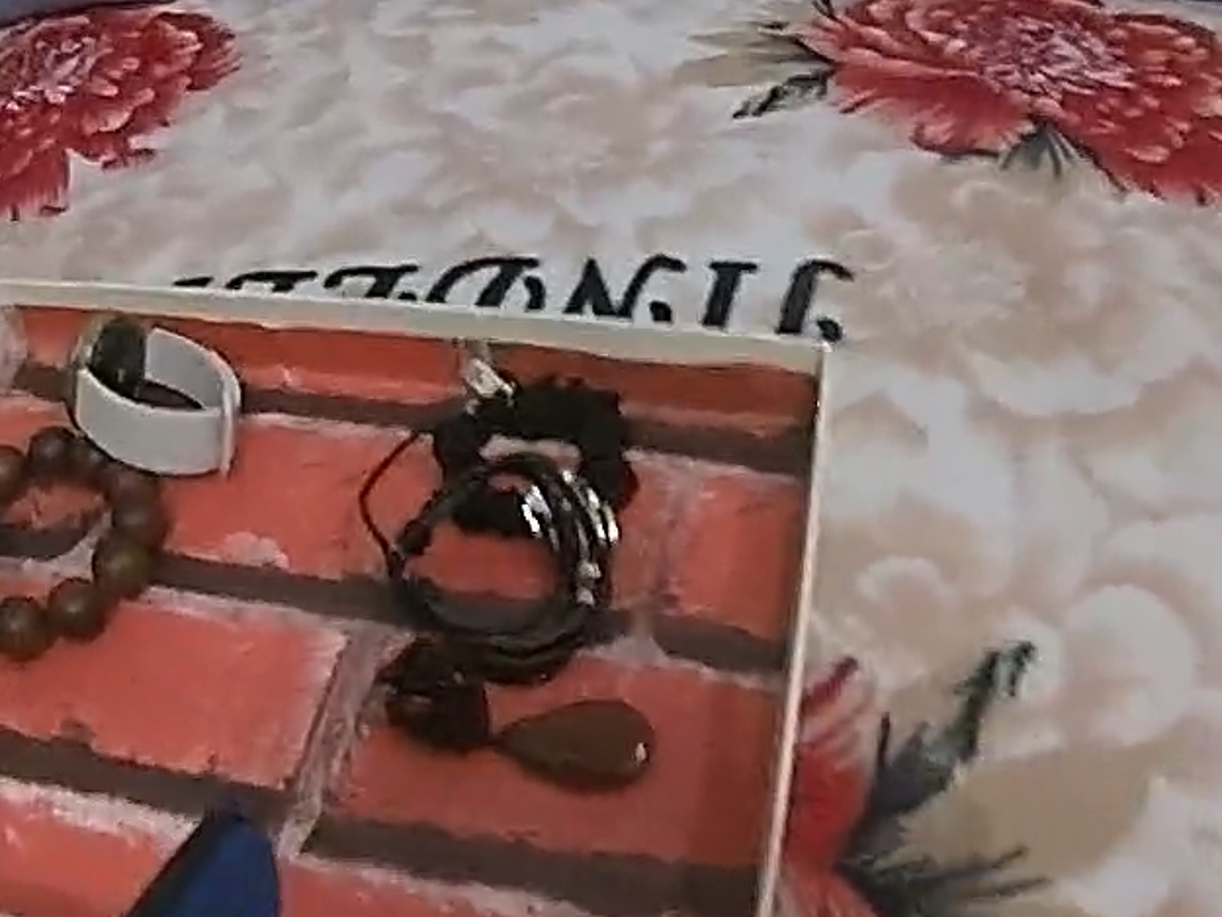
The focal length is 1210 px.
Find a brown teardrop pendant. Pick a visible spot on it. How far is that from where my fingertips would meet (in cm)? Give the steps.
Where the fingertips would meet: at (762, 795), depth ≈ 12.9 cm
Brown teardrop pendant: at (591, 745), depth ≈ 30.0 cm
Forward = object depth − fingertip depth = 30.0 − 12.9 = 17.1 cm
Right of the fingertips ≈ -4.2 cm
Down from the fingertips ≈ 3.6 cm
Straight-line distance = √(forward² + right² + down²) = √(17.1² + (-4.2)² + 3.6²) = 18.0 cm
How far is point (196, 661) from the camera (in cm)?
32.1
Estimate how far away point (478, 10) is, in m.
0.66
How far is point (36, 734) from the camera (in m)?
0.30
